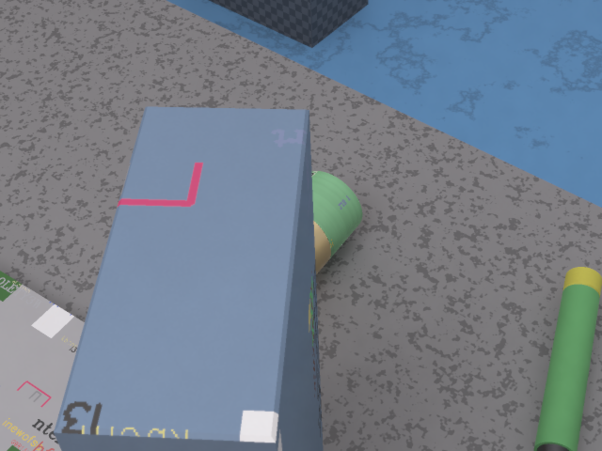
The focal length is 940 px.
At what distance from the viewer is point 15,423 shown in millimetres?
355

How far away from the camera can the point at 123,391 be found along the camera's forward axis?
0.167 m

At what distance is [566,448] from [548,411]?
16 mm

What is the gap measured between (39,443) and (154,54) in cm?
25.1

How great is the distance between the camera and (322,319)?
1.304ft

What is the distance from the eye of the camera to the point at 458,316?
0.396 meters

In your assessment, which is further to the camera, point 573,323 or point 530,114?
point 530,114

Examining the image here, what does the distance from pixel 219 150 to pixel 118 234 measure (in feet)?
0.102

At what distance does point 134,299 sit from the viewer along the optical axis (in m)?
0.181

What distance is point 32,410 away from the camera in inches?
14.12

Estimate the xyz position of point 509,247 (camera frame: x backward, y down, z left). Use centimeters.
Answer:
(-42.1, 1.0, -9.3)

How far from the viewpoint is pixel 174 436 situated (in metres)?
0.162

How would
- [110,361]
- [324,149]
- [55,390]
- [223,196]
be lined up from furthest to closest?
[324,149] > [55,390] > [223,196] > [110,361]

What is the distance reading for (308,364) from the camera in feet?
0.797

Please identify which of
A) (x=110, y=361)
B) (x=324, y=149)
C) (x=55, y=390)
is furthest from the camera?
(x=324, y=149)

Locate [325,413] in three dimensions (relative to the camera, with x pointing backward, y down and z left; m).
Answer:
(-0.367, 0.073, -0.010)

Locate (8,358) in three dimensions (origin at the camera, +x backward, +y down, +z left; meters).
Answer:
(-0.375, 0.053, 0.116)

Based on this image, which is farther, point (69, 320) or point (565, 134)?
point (565, 134)

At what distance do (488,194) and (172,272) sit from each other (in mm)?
283

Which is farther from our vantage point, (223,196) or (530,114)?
(530,114)

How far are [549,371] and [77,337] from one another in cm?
18.7

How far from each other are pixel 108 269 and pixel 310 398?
0.088 metres

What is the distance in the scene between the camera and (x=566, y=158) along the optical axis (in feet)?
4.836
